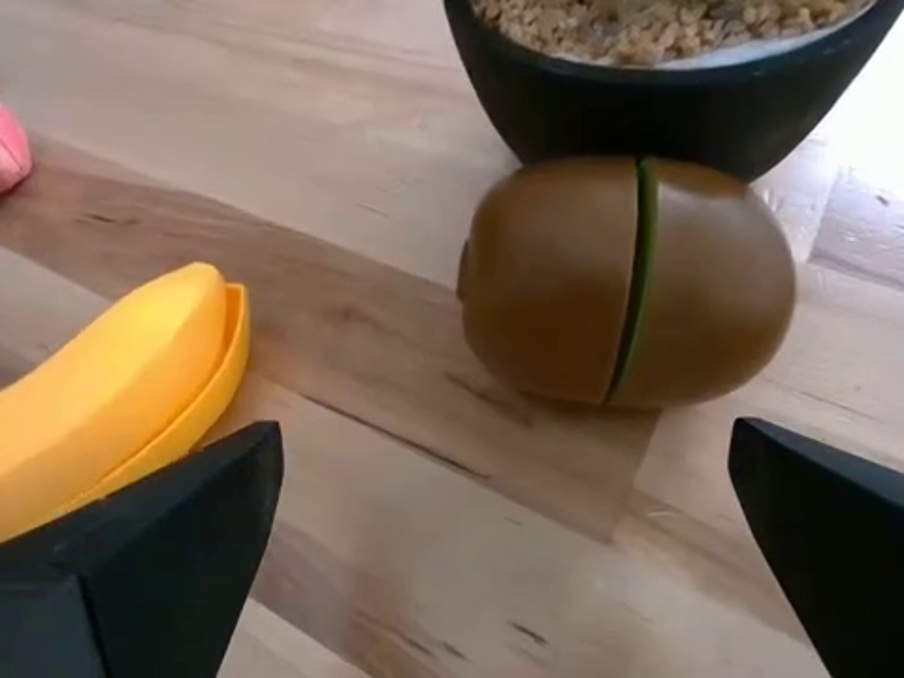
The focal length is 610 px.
[INFO] gripper-frame offset to the dark pot near (727,115): Right 41 mm, up 55 mm, forward 29 mm.
[INFO] the banana near (115,405) lateral position vs fingertips: Left 83 mm.
